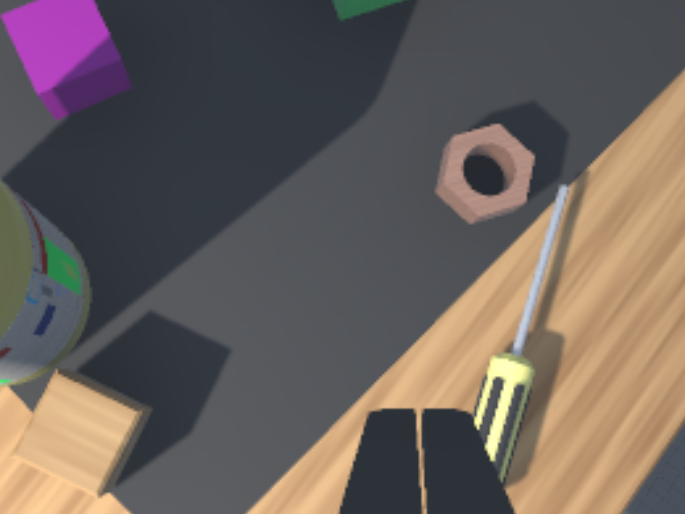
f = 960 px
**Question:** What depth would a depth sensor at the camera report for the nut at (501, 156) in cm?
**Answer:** It's about 37 centimetres away.

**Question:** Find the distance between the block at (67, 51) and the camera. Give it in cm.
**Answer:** The block at (67, 51) sits about 34 centimetres away.

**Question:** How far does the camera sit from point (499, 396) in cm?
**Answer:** About 35 centimetres.

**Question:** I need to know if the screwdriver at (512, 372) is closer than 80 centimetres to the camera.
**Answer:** Yes.

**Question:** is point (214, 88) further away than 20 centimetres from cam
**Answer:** Yes.

